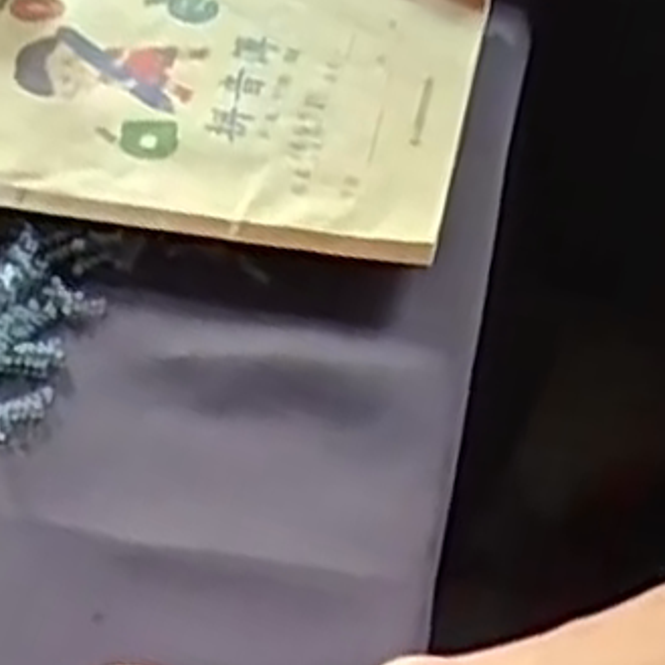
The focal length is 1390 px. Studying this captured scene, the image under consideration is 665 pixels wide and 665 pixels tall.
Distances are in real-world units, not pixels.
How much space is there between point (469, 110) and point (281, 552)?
0.19m

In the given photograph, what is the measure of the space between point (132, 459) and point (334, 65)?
169mm

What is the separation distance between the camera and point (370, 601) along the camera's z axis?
14.98 inches

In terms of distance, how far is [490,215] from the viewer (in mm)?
460

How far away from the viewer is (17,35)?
514 millimetres

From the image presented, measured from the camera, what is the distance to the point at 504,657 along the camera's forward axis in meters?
0.33

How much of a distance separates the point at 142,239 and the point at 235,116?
2.46 inches

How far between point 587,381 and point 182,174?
0.39 m

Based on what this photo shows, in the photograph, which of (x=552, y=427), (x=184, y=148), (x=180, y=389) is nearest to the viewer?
(x=180, y=389)

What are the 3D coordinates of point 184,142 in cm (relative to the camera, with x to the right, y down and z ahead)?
(-5.0, -6.5, 48.1)

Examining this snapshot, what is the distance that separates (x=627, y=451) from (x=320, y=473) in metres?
0.46

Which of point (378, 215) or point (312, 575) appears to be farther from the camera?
point (378, 215)

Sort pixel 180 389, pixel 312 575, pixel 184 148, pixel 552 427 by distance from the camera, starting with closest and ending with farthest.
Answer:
pixel 312 575
pixel 180 389
pixel 184 148
pixel 552 427

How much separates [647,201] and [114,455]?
341mm

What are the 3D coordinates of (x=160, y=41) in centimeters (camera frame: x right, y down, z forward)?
(-6.2, -10.6, 51.2)

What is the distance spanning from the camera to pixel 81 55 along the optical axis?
1.661ft

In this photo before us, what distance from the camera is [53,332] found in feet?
1.44

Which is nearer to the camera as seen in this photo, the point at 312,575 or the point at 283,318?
the point at 312,575

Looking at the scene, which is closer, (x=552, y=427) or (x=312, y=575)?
(x=312, y=575)

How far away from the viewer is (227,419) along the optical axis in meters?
0.42

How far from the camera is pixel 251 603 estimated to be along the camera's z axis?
1.244 ft

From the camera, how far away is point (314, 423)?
1.387 ft

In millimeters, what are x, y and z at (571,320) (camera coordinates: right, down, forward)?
(131, -7, 756)
